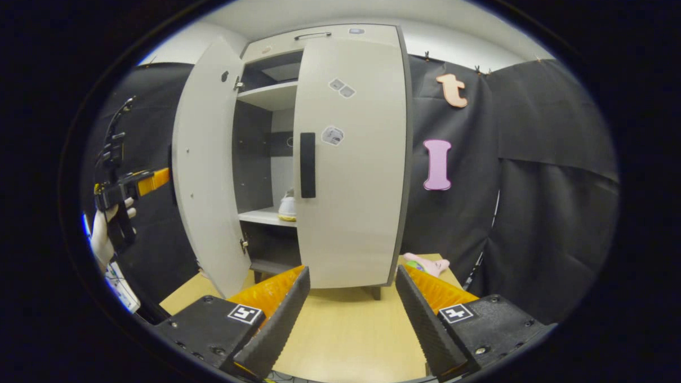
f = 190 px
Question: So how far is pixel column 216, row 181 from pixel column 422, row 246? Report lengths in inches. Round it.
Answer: around 43 in

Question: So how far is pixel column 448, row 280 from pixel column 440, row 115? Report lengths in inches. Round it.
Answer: around 38 in

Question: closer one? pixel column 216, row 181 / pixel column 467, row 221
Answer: pixel column 216, row 181

